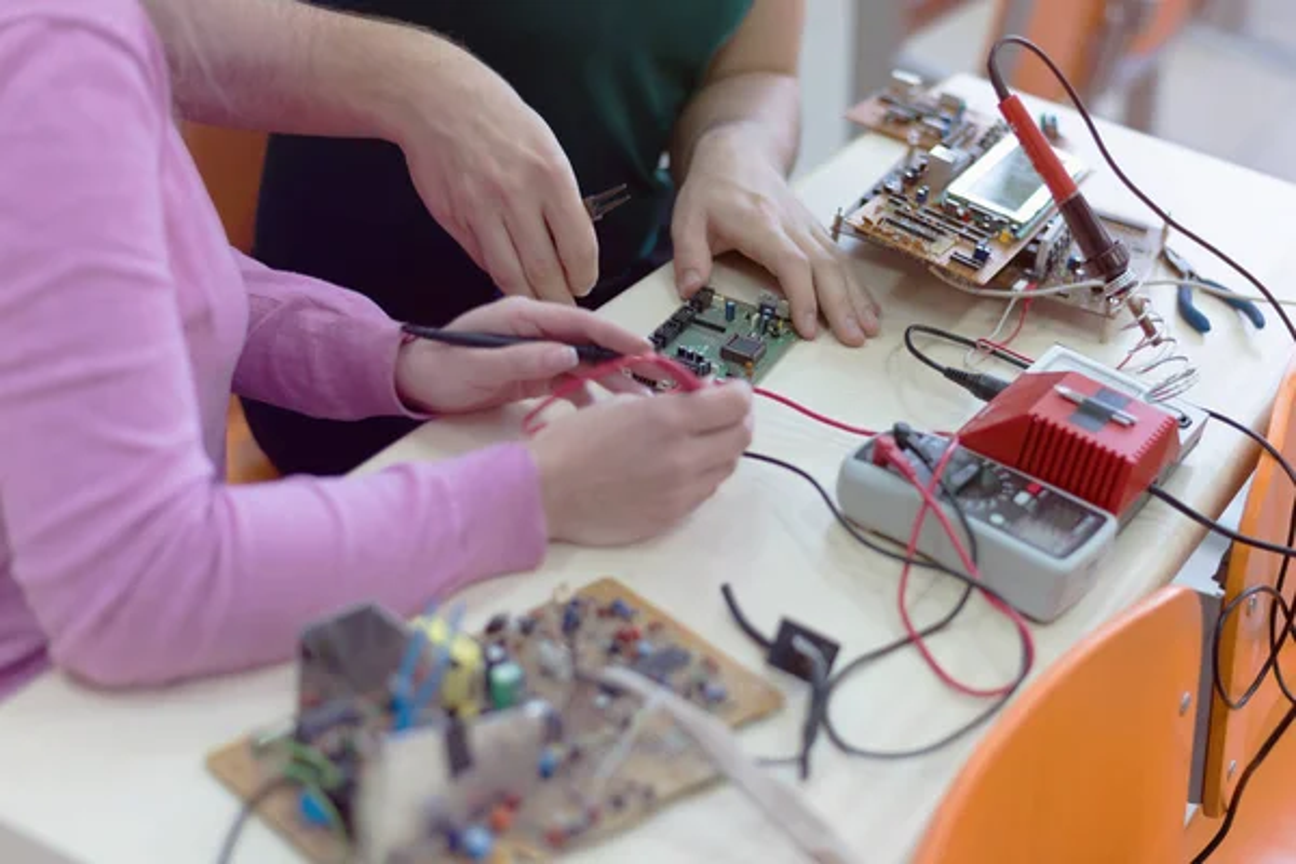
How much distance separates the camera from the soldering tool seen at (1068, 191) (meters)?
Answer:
It's 1.245m away.
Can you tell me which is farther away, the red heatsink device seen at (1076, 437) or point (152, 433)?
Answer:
Looks like the red heatsink device seen at (1076, 437).
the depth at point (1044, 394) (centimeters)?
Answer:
The camera is 115.1cm from point (1044, 394).
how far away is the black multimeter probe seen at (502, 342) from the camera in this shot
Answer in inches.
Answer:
It's about 45.6in away.
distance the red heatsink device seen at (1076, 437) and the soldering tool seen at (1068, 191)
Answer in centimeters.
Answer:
~19.9cm
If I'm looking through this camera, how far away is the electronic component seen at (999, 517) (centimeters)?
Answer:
Somewhere near 110.4cm.
